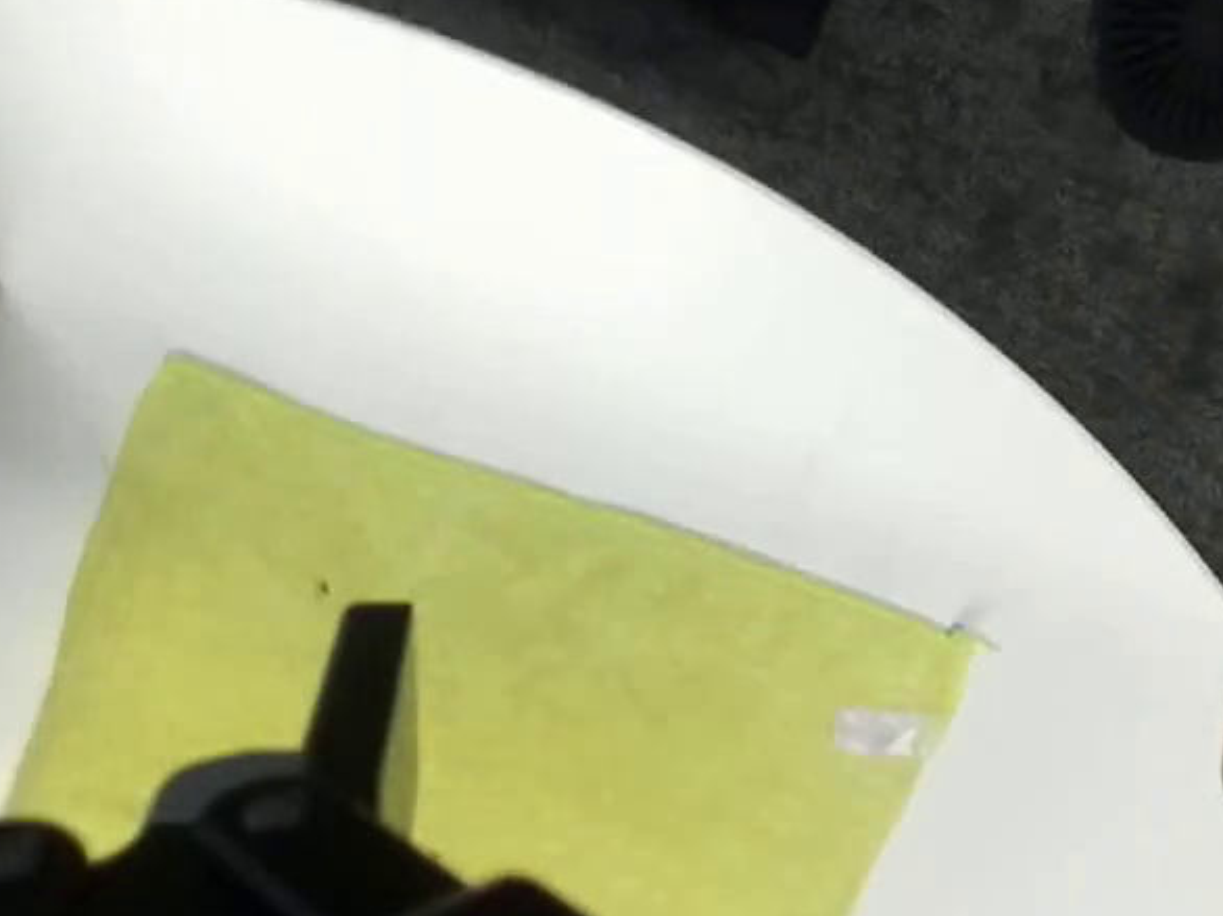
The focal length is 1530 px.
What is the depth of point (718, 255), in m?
0.521
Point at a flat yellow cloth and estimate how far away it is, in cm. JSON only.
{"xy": [556, 587], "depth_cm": 53.7}
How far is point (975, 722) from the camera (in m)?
0.574
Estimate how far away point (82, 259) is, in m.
0.489
